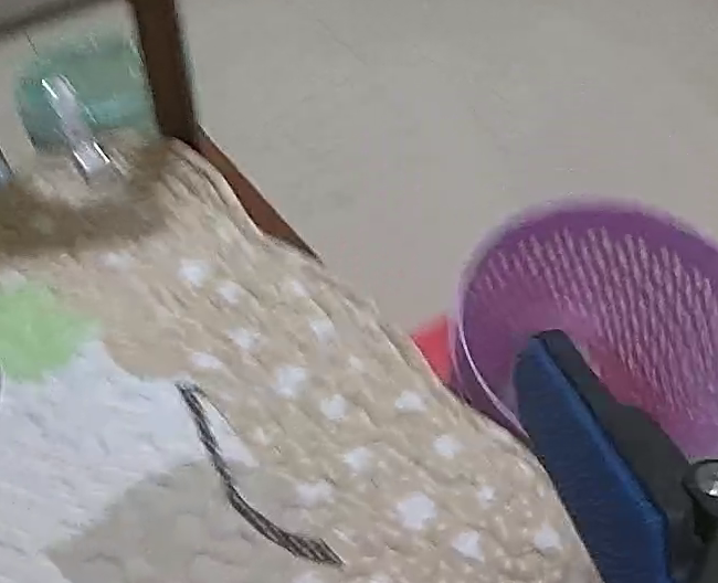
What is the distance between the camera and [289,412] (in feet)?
1.105

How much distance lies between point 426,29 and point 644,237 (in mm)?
1128

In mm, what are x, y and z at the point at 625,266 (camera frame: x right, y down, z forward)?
(199, -11, 481)

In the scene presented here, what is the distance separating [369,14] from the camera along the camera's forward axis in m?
1.477

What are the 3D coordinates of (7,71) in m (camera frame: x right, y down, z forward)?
(-0.784, -0.472, 1.312)

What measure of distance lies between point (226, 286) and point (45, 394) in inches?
4.74

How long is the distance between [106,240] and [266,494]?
0.205 m

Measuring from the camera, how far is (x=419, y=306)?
0.941 metres

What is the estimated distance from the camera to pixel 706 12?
5.078 feet

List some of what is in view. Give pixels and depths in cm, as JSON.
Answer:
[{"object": "chair cushion", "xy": [154, 474], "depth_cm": 31.3}]

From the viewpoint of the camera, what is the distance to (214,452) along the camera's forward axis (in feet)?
1.053

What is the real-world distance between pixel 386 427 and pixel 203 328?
0.117m

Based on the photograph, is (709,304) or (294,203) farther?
(294,203)

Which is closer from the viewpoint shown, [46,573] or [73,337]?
[46,573]

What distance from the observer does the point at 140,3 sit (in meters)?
0.363

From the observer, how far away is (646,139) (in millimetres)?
1193

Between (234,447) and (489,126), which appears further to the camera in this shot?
(489,126)

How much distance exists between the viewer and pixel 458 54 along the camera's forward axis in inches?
54.05
